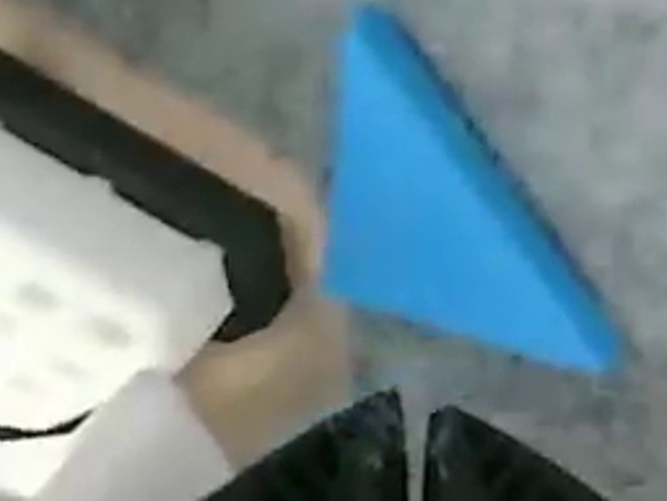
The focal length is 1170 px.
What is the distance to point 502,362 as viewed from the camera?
0.142 m

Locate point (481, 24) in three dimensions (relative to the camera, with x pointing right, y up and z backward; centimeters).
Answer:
(1.5, 2.3, -11.8)

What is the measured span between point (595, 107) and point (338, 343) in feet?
0.165

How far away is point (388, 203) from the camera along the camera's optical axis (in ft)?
0.417

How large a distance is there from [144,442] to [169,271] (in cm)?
2.0

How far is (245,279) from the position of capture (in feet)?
0.487

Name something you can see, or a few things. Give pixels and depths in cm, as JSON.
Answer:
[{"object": "blue triangle", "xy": [439, 219], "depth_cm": 12.5}]

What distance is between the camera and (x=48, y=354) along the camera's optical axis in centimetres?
14.8

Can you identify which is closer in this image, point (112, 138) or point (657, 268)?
point (657, 268)

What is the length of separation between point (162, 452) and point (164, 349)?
12 mm

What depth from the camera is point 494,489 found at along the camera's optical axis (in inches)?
4.50

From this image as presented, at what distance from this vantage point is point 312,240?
14.5 centimetres

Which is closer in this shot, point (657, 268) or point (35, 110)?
point (657, 268)

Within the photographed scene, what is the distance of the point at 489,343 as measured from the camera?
0.141 m

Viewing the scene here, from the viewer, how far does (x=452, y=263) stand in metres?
0.127

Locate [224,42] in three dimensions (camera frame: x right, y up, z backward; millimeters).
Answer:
(-12, 23, -133)

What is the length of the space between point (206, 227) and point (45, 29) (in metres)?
0.029
